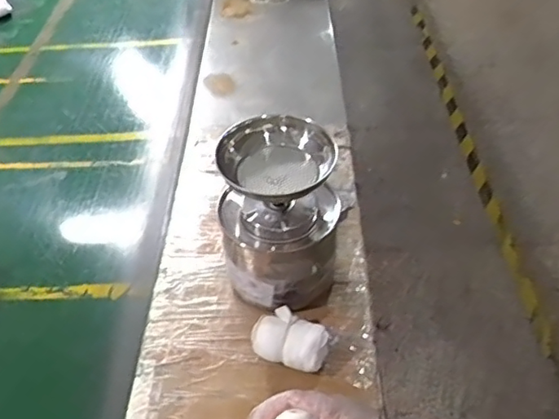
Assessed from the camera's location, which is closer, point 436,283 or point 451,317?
point 451,317

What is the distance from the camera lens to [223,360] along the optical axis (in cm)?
65.0

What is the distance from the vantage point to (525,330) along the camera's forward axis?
1.553 meters

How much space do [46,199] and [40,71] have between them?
50.1 centimetres

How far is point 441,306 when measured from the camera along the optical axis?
157.7 cm

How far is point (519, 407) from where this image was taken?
4.647 ft

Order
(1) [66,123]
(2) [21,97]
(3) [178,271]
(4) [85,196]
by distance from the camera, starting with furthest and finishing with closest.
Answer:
(2) [21,97]
(1) [66,123]
(4) [85,196]
(3) [178,271]

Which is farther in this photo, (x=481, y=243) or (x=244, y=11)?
(x=481, y=243)

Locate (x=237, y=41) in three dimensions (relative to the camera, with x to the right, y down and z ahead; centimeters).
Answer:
(-8.9, -35.8, 123.5)

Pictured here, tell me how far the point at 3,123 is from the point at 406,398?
3.685ft

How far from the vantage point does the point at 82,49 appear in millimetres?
1317

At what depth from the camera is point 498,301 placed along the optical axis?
5.201 feet

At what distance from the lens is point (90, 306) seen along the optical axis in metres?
0.768

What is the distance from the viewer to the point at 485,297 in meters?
1.582

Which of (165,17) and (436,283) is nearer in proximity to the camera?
(165,17)

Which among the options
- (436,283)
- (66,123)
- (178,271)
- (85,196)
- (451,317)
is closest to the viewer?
(178,271)

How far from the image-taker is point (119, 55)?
130.2cm

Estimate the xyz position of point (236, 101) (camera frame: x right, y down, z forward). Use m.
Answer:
(-0.080, -0.203, 1.089)

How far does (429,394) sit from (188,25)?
1.078 meters

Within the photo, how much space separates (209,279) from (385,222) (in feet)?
4.169

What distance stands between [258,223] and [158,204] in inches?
11.65

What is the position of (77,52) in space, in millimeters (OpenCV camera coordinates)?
(-460, -357, 1318)

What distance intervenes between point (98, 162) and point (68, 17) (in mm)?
662
